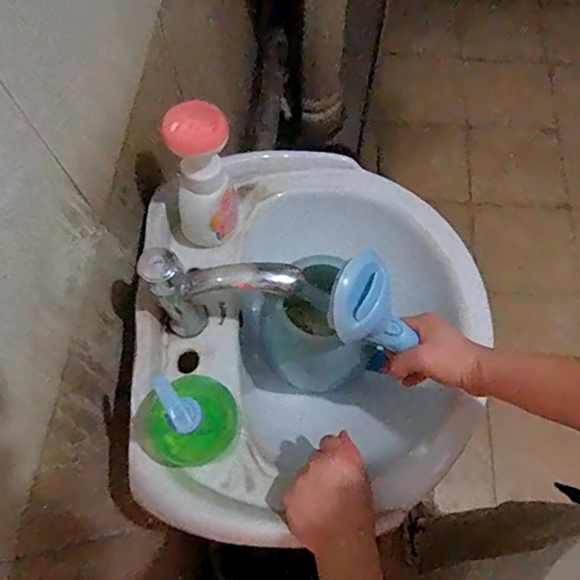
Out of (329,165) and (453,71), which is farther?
(453,71)

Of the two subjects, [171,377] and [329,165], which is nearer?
[171,377]

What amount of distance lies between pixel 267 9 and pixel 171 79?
33.0 centimetres

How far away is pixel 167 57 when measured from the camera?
55.30 inches

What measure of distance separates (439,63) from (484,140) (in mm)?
311

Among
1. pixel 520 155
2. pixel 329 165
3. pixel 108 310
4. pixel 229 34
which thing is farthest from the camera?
pixel 520 155

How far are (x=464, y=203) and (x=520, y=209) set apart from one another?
0.183m

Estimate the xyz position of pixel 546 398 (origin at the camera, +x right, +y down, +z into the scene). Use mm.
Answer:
(211, 90, 407)

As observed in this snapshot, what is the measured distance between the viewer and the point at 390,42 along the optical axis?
1479 millimetres

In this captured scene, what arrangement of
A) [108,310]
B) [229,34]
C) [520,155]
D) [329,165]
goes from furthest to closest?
[520,155] → [229,34] → [329,165] → [108,310]

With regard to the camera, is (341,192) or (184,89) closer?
(341,192)

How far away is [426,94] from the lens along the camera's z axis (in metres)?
1.612

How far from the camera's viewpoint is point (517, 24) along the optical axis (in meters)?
1.232

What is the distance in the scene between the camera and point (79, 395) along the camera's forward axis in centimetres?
48.1

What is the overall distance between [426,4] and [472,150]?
515 millimetres

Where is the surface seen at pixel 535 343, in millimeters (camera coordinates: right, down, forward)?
(749, 162, 1504)

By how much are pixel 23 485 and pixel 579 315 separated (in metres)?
1.590

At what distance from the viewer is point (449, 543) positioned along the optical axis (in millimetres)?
504

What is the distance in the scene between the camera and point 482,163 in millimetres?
1673

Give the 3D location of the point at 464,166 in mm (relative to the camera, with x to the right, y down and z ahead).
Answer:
(608, -432, 1720)

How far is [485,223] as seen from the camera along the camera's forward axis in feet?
5.587

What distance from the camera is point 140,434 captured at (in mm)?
491

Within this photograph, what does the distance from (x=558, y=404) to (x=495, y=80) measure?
4.364 ft
